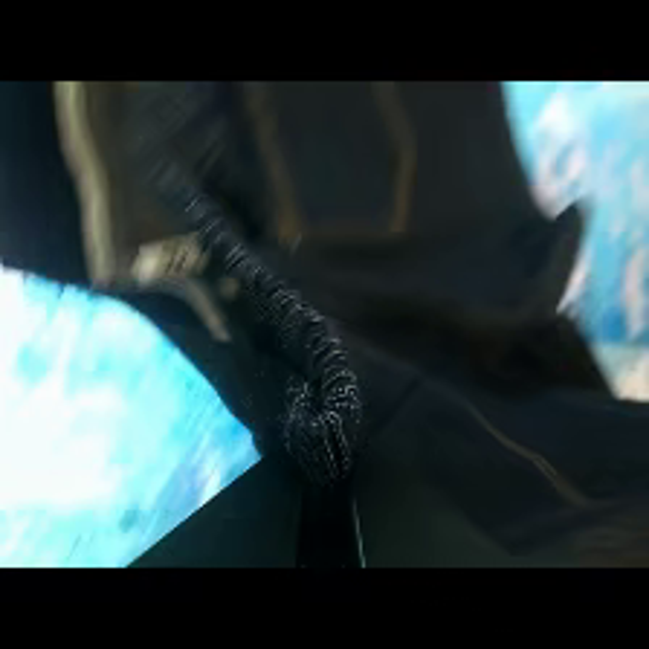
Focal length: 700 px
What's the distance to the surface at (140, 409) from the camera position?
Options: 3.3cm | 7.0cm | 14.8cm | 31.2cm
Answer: 31.2cm
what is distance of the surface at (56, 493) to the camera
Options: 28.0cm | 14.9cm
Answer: 28.0cm
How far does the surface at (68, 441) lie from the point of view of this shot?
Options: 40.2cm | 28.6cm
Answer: 28.6cm
